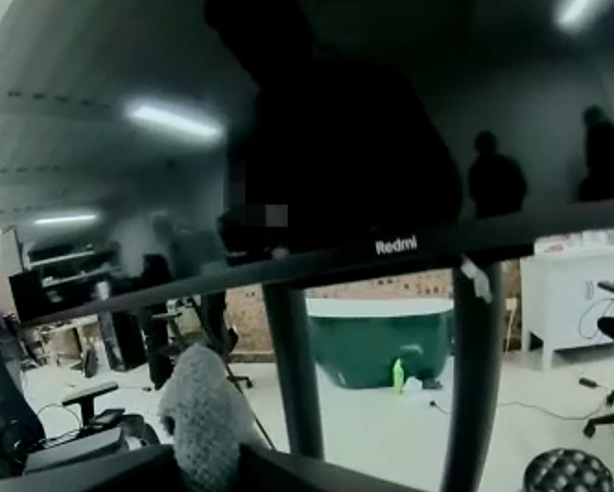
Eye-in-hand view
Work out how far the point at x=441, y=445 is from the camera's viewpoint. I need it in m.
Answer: The depth is 1.219 m.
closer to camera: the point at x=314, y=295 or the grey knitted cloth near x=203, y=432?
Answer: Pretty sure it's the grey knitted cloth near x=203, y=432.
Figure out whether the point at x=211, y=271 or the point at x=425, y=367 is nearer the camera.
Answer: It looks like the point at x=211, y=271 is nearer.
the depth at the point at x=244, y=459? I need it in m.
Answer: The camera is 0.070 m from the point at x=244, y=459.
